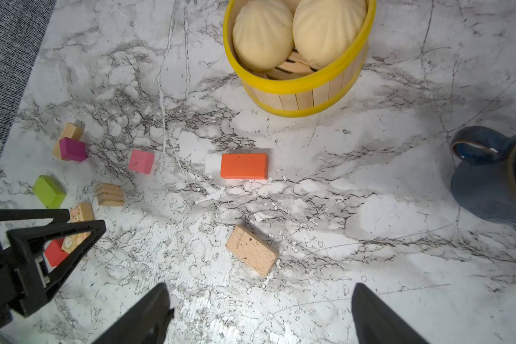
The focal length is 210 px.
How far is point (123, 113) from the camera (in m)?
0.354
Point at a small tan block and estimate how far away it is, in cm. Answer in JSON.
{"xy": [254, 252], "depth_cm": 24.1}
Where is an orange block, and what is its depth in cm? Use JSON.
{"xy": [244, 166], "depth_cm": 26.1}
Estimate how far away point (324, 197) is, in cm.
24.3
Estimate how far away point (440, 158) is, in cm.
21.7
